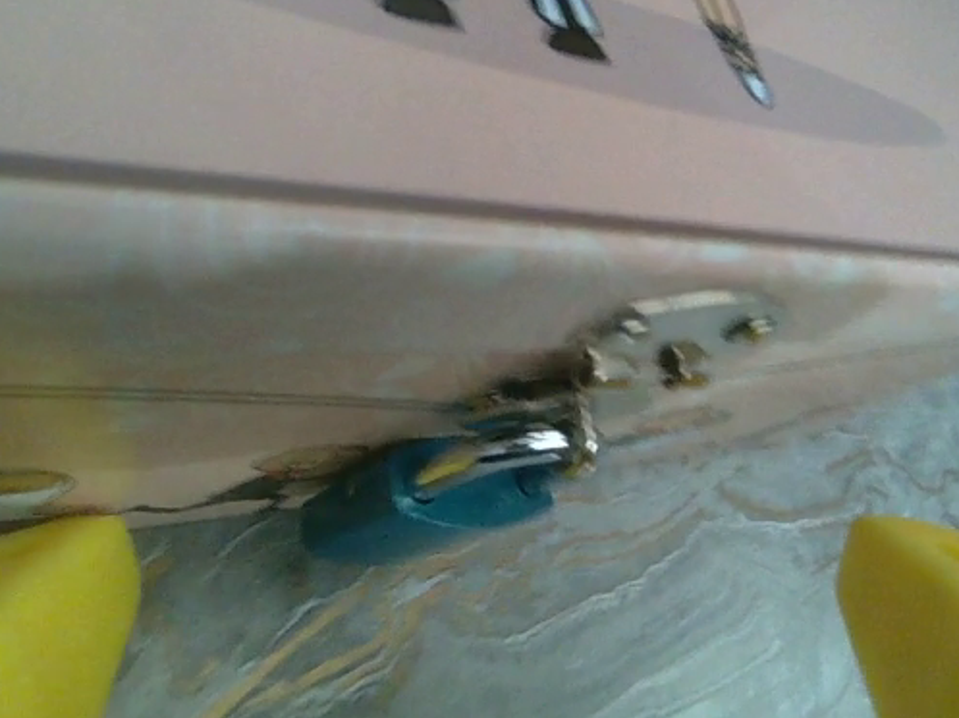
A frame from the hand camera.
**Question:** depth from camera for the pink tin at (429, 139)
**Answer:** Around 2.0 inches

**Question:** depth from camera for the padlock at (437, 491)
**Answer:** Around 3.4 inches

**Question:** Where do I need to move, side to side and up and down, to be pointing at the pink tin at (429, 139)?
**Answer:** 0.2 inches left, then 2.3 inches up

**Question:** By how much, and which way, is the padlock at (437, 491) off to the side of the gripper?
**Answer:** 0.2 inches left

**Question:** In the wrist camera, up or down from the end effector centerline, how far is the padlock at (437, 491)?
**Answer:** 0.5 inches up

